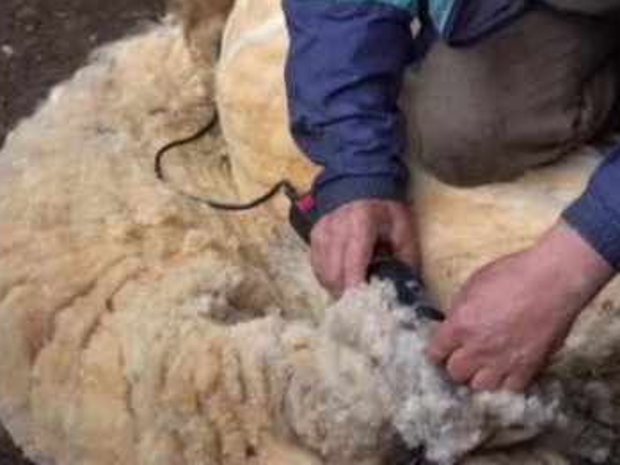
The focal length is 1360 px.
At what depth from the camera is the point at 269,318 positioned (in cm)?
272

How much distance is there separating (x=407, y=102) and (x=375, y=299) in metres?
0.72

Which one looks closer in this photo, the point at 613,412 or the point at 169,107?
the point at 613,412

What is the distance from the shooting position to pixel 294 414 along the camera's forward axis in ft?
8.36

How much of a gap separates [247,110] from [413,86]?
1.30ft

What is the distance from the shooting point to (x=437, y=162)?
9.92ft

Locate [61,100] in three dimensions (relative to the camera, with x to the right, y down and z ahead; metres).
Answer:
(-0.63, -0.34, 3.50)

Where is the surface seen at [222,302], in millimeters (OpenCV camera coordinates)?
(-180, 145, 2832)

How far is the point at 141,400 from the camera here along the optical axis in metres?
2.74

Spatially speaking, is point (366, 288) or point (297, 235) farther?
point (297, 235)

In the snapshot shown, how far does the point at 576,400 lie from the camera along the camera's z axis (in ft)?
8.69

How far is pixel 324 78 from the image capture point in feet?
9.40

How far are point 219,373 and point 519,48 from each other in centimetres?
102

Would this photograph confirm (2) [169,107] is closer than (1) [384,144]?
No

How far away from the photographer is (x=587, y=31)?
10.0 ft

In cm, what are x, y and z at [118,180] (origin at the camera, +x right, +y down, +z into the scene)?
(-44, -12, 315)

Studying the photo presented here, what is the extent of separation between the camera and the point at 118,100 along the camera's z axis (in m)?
3.45

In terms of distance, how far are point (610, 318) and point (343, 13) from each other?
849 millimetres

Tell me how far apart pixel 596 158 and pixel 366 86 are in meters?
0.58

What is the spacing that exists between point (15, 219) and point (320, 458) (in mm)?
992

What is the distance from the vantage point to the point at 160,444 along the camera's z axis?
106 inches
